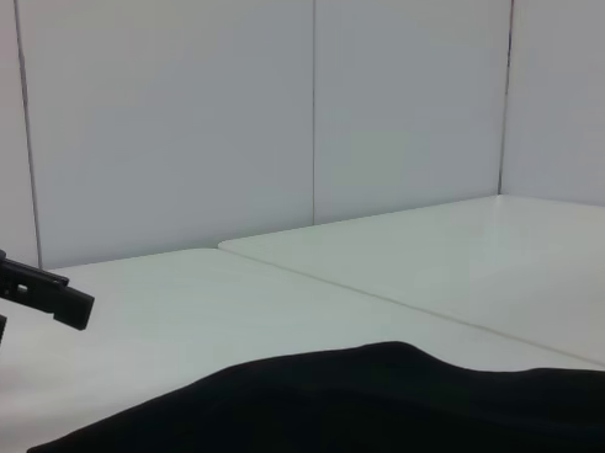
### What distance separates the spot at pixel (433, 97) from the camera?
About 1.152m

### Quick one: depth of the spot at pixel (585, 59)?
About 1.137m

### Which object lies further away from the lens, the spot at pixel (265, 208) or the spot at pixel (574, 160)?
The spot at pixel (574, 160)

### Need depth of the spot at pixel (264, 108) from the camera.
About 0.966m

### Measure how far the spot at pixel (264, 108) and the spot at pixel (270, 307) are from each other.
About 0.375m

